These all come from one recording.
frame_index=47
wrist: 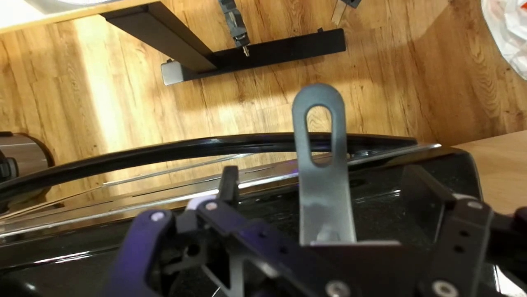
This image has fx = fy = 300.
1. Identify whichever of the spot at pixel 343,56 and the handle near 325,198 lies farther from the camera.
The spot at pixel 343,56.
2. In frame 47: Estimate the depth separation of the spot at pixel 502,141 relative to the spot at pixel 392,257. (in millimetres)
825mm farther.
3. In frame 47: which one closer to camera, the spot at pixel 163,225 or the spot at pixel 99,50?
It's the spot at pixel 163,225.
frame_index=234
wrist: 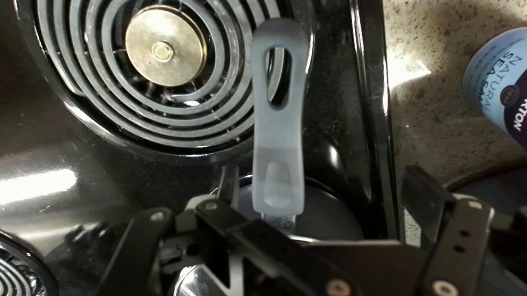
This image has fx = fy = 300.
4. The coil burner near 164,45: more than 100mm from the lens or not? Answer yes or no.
yes
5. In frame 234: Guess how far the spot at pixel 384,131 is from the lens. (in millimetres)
The camera is 280mm from the spot at pixel 384,131.
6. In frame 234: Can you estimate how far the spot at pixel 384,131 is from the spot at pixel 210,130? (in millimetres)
Approximately 161mm.
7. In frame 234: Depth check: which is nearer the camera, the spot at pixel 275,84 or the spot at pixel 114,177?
The nearer one is the spot at pixel 275,84.
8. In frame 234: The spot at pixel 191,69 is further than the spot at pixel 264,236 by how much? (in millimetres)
Roughly 157mm farther from the camera.
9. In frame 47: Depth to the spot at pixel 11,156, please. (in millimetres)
Close to 1107mm.
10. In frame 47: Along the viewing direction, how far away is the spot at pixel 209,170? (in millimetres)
Depth: 1153mm.
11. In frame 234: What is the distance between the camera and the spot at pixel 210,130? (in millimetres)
281mm from the camera.
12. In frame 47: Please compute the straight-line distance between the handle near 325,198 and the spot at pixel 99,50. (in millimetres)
I'd say 1330mm.
